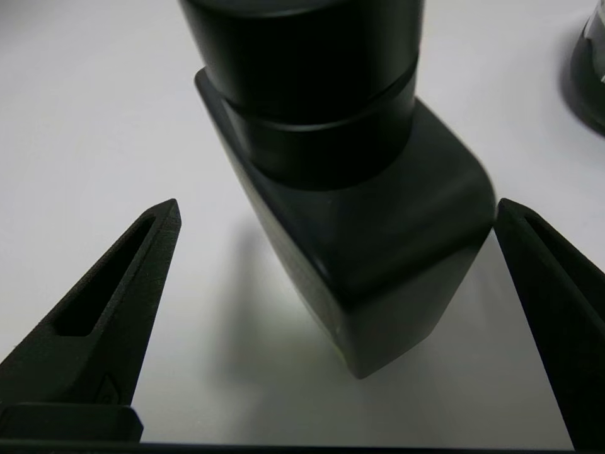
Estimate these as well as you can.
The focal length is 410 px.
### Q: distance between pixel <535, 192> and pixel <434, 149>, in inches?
5.6 inches

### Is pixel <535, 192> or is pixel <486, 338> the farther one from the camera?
Pixel <535, 192>

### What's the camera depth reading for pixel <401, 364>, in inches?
6.2 inches

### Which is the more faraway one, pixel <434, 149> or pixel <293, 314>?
Pixel <293, 314>

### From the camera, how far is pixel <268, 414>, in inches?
6.0 inches

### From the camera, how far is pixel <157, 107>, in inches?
9.5 inches

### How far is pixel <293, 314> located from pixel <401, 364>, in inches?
1.8 inches

